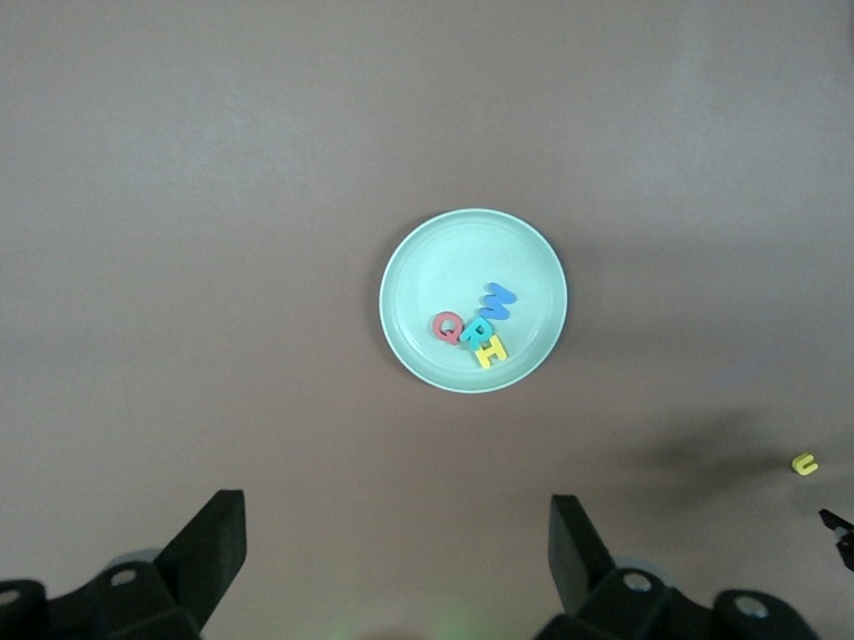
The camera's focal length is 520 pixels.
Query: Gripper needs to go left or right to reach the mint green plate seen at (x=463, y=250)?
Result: Easy: right.
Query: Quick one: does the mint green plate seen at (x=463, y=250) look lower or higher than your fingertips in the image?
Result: The mint green plate seen at (x=463, y=250) is higher in the image.
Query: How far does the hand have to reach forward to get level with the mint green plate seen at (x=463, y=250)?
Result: Approximately 40.3 cm.
